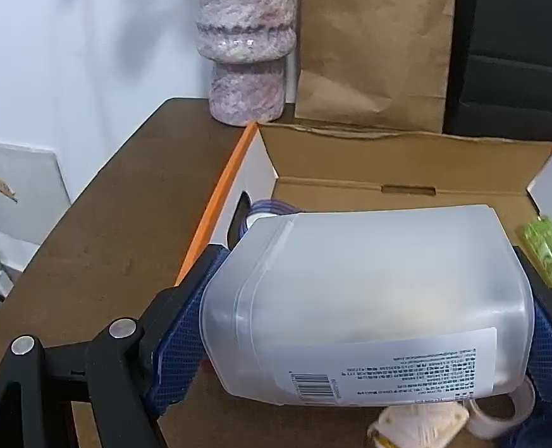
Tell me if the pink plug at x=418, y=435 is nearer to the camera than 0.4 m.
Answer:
Yes
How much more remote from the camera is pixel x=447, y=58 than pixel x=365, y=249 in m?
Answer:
About 0.329 m
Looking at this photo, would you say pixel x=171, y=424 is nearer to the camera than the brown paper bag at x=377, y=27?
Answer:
Yes
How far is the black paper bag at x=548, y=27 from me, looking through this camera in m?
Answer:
About 0.337 m
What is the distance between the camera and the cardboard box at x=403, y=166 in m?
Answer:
About 0.373 m
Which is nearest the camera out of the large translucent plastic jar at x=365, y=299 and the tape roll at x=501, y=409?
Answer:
The large translucent plastic jar
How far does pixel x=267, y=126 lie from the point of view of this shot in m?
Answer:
About 0.368 m
